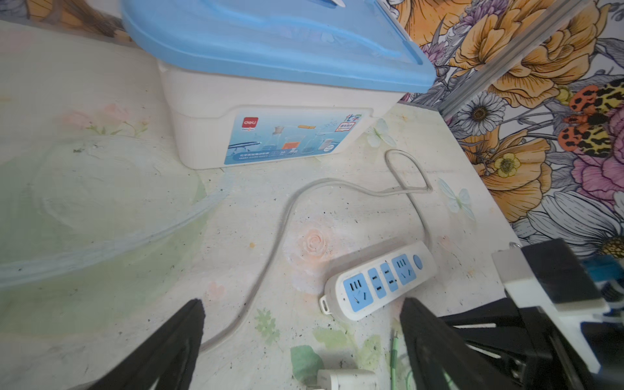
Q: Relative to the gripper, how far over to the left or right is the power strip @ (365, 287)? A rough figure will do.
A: Approximately 3 in to the right.
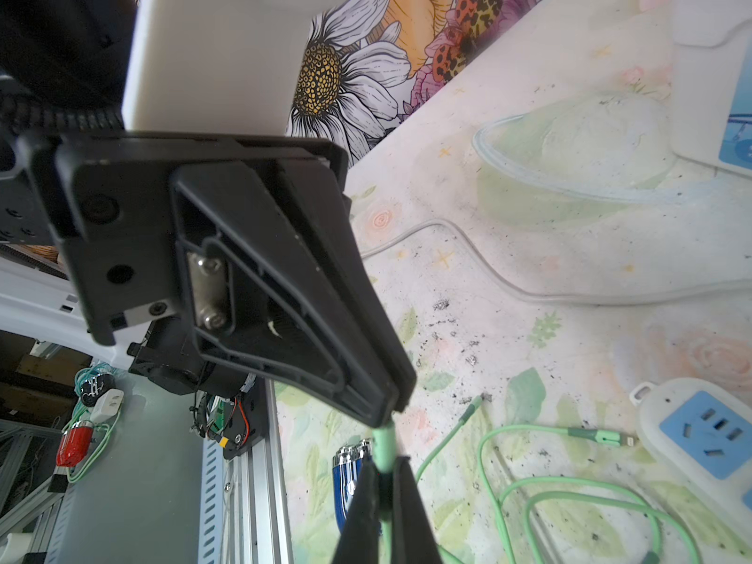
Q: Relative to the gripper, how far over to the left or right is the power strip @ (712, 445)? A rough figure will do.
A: Approximately 7 in to the right.
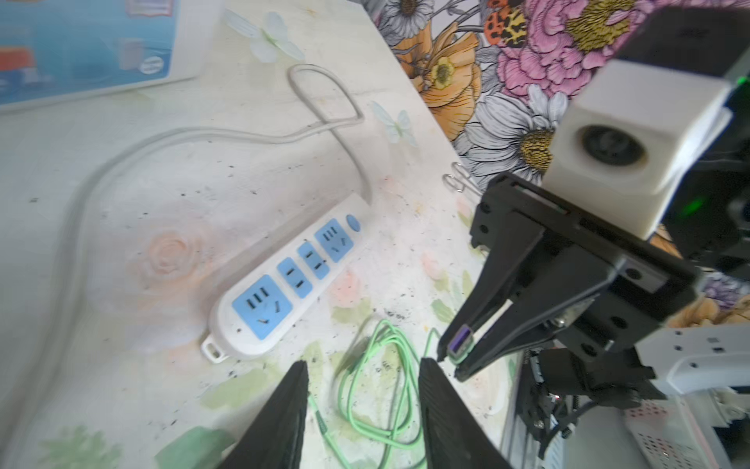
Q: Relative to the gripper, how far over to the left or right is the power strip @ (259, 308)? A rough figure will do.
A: Approximately 3 in to the left.
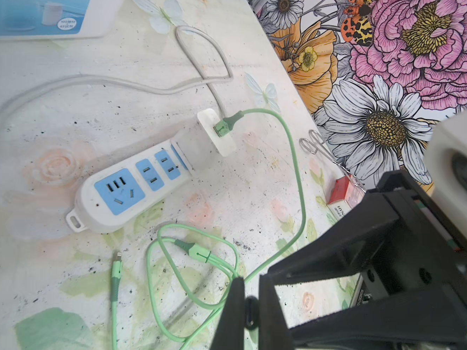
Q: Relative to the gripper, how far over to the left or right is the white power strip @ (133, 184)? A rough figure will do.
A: Approximately 5 in to the left.
